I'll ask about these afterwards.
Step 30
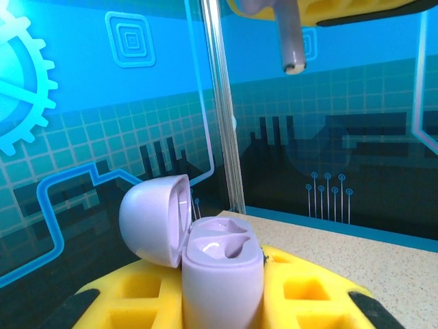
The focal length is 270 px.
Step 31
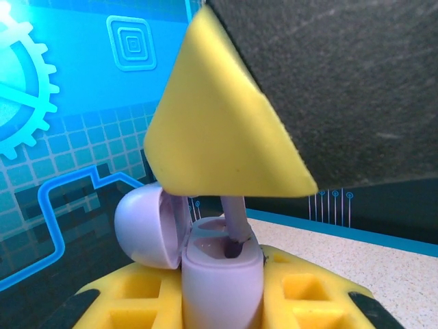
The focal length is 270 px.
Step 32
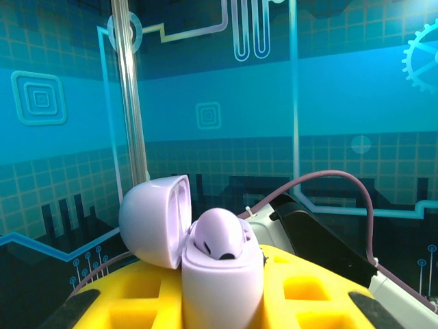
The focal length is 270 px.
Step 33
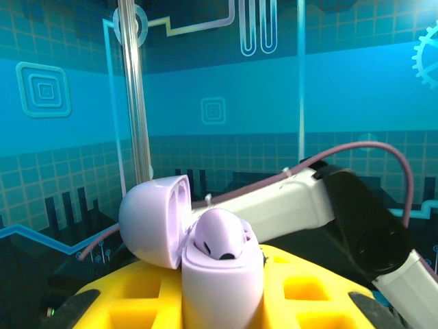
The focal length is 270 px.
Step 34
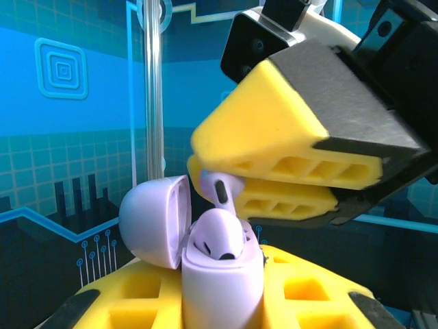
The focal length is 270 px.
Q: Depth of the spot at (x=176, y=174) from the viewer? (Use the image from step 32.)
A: 84.8 cm.
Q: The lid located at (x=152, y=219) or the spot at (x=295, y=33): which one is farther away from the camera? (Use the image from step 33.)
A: The spot at (x=295, y=33).
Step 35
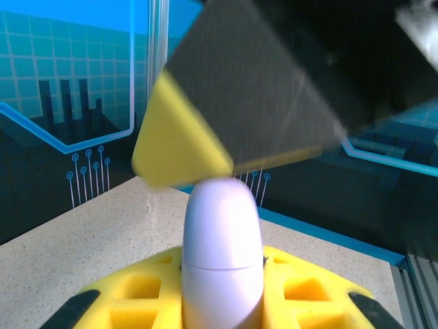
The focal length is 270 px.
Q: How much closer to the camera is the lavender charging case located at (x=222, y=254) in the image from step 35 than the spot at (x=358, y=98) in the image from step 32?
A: 56.5 cm.
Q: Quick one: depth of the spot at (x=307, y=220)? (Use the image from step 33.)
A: 27.7 cm.
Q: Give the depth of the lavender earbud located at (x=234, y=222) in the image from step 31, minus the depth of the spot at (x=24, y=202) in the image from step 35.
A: -45.3 cm.
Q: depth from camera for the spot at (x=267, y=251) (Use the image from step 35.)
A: 7.8 cm.
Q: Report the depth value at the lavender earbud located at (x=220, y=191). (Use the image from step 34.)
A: 8.4 cm.
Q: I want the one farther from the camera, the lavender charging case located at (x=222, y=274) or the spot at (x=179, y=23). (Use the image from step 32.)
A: The spot at (x=179, y=23).
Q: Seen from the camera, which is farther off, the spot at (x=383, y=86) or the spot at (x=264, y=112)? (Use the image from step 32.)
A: The spot at (x=264, y=112).
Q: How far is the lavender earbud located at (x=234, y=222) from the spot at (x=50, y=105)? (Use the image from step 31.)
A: 53.7 cm.
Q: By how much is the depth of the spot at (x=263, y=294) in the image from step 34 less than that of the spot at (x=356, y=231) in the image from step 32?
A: 61.0 cm.
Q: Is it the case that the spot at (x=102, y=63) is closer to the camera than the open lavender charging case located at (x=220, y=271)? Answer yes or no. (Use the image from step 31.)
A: No.
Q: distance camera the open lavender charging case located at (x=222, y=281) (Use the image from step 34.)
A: 5.6 cm.
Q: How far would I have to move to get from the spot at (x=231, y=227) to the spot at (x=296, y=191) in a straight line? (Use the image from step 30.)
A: 76.6 cm.
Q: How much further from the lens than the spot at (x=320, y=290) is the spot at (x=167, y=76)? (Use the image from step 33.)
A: 73.1 cm.
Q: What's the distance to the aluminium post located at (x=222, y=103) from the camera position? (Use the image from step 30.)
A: 83.4 cm.
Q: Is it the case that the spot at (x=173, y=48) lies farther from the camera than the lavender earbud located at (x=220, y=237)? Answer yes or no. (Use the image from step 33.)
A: Yes.
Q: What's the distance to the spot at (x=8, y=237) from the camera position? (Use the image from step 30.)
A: 44.4 cm.
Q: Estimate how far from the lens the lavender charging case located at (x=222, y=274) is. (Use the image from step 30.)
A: 5.7 cm.
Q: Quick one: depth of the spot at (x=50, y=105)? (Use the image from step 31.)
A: 48.5 cm.
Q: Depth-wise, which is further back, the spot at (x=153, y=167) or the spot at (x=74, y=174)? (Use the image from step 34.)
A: The spot at (x=153, y=167).
